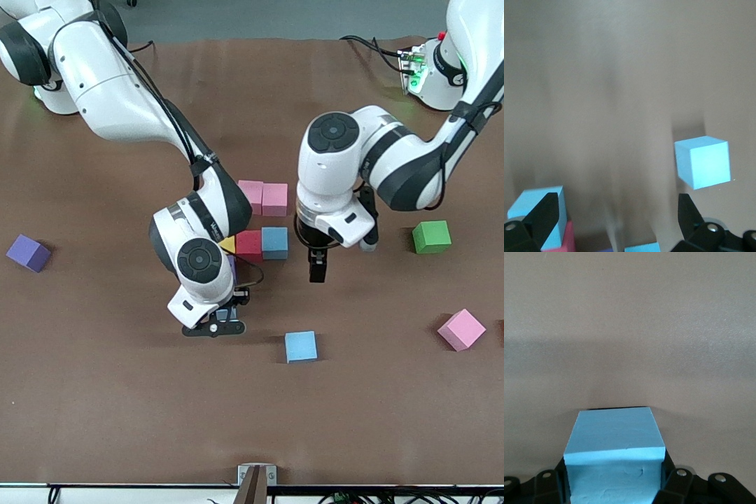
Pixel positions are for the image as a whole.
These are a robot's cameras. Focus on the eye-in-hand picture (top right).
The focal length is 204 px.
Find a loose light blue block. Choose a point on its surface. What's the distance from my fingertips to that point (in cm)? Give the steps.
Where the fingertips would meet: pixel (618, 205), depth ~ 16.4 cm
Loose light blue block: pixel (703, 162), depth ~ 29.1 cm
Forward = object depth - fingertip depth = 29.1 - 16.4 = 12.7 cm
Right of the fingertips ~ 11.4 cm
Down from the fingertips ~ -1.4 cm
Distance = sqrt(forward**2 + right**2 + down**2) = sqrt(12.7**2 + 11.4**2 + (-1.4)**2) = 17.1 cm
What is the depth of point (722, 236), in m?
0.098
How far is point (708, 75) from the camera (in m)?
0.341
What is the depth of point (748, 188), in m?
0.380
